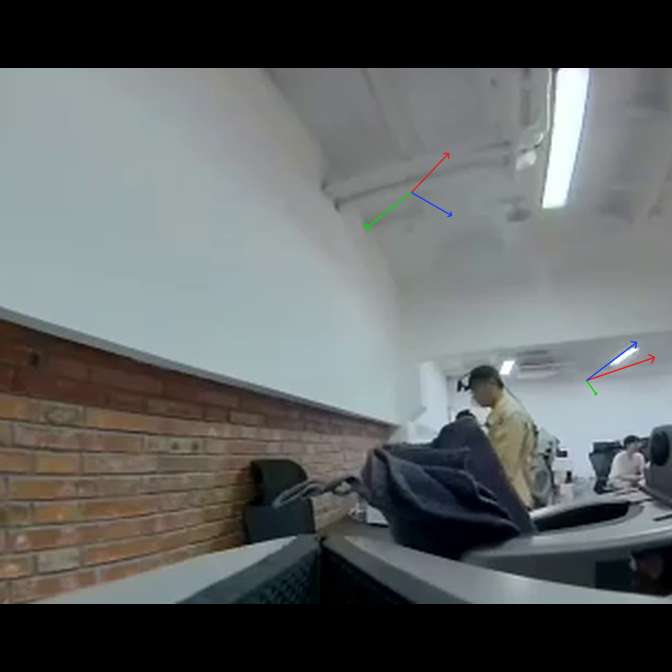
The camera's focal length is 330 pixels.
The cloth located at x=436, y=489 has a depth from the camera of 5.2 inches.
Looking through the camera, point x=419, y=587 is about 2.5 inches away.
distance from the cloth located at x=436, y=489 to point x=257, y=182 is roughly 57.2 inches
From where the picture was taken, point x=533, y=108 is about 60.1 inches away.
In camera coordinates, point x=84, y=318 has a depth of 23.6 inches.
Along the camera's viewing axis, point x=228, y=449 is 44.5 inches out.
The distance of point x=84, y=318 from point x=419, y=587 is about 30.6 inches.
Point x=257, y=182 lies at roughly 52.7 inches from the camera.
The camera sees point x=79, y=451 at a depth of 25.1 inches.
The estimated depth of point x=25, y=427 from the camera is 20.9 inches.
